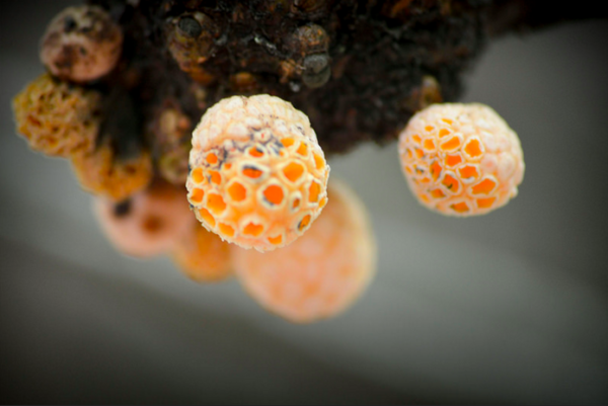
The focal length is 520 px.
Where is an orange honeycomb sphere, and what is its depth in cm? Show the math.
Position in the image: (255, 172)
Edge pixels: (239, 97), (272, 249)
Size in the image = √((272 − 239)² + (249 − 97)²) = 156 px
True size ≈ 2.1 cm
Distance = focal length × true size ÷ size in the image = 520 × 2.1 ÷ 156 = 7.0 cm
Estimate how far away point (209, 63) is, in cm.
8.9
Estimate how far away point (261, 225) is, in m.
0.069
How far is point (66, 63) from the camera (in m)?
0.091
